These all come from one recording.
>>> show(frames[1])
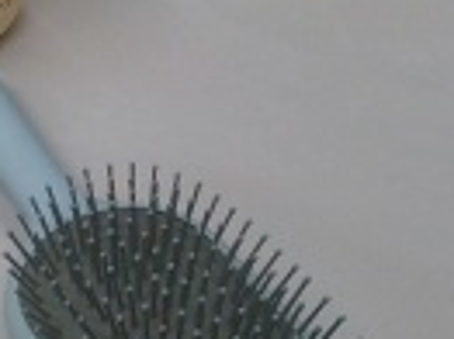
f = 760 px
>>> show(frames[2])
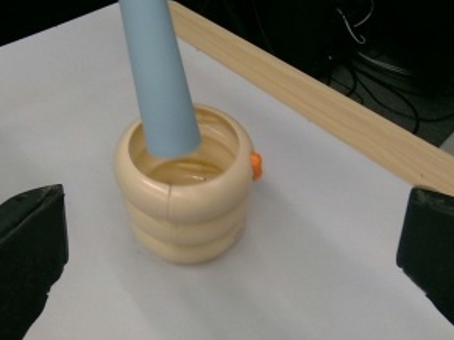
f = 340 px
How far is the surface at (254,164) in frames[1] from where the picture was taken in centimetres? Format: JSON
{"answer_cm": 28.5}
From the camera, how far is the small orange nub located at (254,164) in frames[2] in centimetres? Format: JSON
{"answer_cm": 24.1}
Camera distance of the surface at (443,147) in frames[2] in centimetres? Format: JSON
{"answer_cm": 130.9}
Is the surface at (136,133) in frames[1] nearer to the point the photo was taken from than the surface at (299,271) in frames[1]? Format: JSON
{"answer": false}
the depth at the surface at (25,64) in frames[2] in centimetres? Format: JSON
{"answer_cm": 45.3}
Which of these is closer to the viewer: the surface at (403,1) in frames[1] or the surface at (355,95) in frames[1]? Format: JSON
{"answer": "surface at (355,95) in frames[1]"}
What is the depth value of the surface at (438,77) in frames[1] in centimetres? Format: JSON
{"answer_cm": 33.4}
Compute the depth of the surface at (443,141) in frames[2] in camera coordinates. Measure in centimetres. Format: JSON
{"answer_cm": 137.4}
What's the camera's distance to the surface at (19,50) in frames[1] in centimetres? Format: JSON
{"answer_cm": 33.6}
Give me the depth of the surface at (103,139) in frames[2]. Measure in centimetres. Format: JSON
{"answer_cm": 37.1}
